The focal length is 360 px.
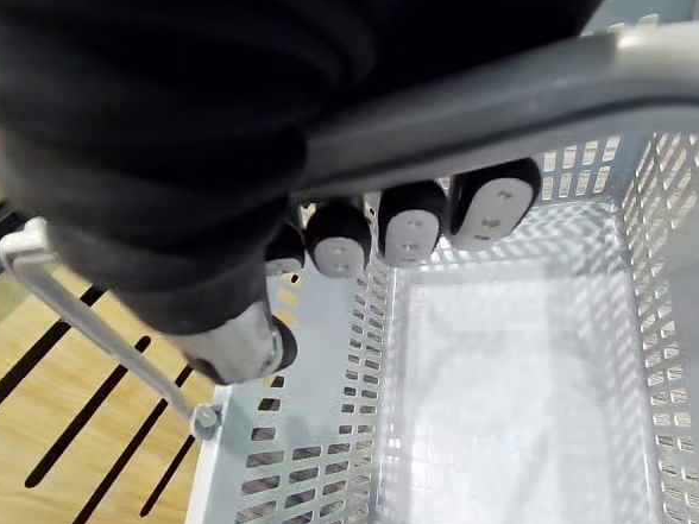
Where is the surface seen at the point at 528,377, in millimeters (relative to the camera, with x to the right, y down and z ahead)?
(153, 99, 308)

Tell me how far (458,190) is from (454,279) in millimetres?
283

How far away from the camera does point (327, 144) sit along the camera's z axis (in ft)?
0.221

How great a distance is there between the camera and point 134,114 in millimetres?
44

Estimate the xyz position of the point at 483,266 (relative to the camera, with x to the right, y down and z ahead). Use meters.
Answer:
(0.129, 0.005, 0.351)

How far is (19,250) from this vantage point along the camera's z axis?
102 millimetres

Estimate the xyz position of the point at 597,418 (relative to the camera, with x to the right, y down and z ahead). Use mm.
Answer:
(192, 122, 278)

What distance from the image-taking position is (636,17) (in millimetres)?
198

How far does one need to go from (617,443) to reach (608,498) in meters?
0.039

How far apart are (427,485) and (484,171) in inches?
11.97

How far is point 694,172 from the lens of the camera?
7.70 inches

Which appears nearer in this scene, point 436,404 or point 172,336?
point 172,336

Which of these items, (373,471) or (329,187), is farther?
(373,471)

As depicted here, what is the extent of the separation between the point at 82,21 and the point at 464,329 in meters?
0.342

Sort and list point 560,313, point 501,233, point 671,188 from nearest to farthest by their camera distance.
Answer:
point 501,233, point 671,188, point 560,313

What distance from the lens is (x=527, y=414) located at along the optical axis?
298 mm

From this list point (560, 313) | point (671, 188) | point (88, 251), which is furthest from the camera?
point (560, 313)

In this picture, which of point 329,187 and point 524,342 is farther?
point 524,342

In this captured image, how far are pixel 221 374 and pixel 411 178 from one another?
0.068m

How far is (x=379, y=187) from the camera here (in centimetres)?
7.4

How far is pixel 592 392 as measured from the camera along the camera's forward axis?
0.286 metres

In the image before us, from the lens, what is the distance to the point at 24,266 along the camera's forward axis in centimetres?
10.6

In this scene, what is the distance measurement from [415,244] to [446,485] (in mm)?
280
